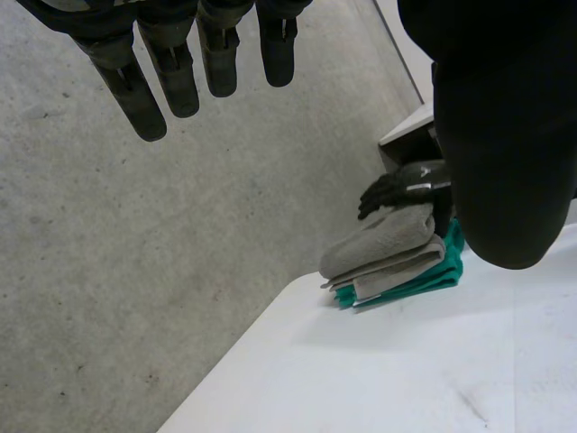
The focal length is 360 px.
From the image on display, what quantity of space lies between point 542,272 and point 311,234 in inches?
27.44

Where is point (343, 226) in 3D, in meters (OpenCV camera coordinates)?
(0.192, 0.026, 1.249)

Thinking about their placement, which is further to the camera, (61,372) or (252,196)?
(252,196)

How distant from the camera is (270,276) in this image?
0.91m

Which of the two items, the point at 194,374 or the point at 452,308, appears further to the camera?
the point at 194,374

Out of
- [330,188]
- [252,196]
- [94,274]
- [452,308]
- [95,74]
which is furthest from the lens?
[330,188]

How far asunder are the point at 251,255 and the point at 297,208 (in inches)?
10.41

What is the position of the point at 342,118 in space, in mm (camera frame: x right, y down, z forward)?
(222, -427, 1493)

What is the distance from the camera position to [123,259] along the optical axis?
2.115ft

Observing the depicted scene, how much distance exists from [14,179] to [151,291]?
0.29 m

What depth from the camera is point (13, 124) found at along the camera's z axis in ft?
1.90

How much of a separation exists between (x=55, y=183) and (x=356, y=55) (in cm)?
166.0

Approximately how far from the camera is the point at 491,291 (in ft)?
1.53

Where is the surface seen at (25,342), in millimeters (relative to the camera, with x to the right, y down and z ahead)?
(-380, 177, 506)

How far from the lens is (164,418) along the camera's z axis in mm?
614

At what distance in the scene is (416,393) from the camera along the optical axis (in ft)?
1.23

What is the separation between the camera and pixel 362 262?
568 mm

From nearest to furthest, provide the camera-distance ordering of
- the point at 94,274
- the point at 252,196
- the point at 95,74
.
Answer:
the point at 94,274
the point at 95,74
the point at 252,196

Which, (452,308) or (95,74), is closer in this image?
(452,308)

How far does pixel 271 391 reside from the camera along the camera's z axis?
1.715 feet

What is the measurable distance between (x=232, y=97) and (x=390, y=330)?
77.6cm

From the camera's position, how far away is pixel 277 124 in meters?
1.13

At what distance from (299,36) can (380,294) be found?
121.7 centimetres
